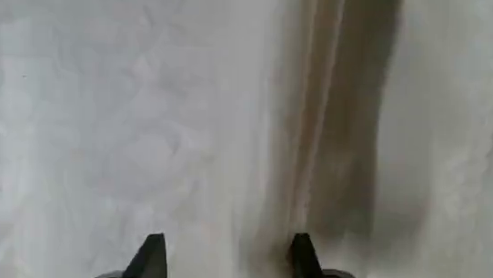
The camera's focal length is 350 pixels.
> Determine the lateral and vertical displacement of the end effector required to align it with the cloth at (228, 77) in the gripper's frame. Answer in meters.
Left 0.001 meters, up 0.074 meters.
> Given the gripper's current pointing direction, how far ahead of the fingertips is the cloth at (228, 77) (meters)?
~0.017 meters.
